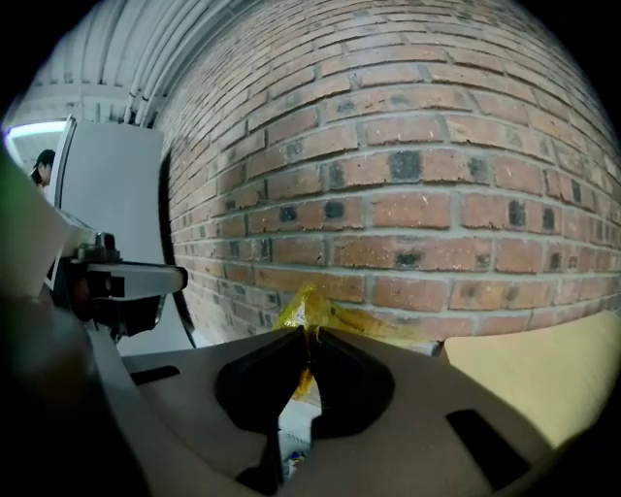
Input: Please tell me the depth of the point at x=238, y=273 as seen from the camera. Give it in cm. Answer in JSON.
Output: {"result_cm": 35.0}
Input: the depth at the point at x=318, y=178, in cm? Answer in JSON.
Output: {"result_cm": 21.5}
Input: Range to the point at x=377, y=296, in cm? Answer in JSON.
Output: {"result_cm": 20.6}
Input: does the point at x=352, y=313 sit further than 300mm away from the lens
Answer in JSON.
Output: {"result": false}
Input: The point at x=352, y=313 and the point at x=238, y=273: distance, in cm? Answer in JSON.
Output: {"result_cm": 28.6}
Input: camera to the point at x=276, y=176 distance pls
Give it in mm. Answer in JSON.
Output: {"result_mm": 249}
